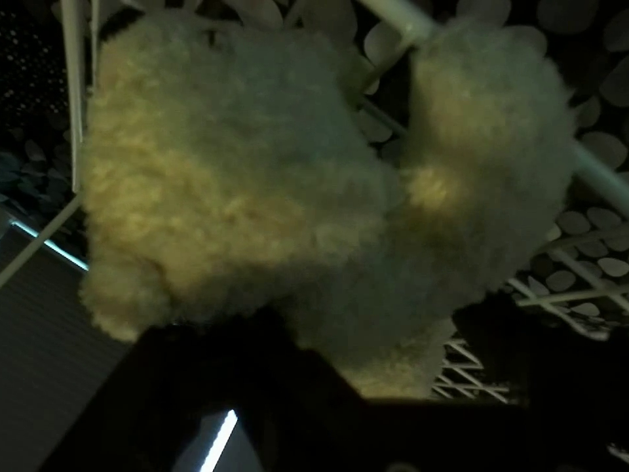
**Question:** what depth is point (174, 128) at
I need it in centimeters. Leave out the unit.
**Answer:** 9.8

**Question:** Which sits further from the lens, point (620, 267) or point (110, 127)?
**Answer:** point (620, 267)

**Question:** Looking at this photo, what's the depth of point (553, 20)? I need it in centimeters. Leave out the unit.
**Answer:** 26.2

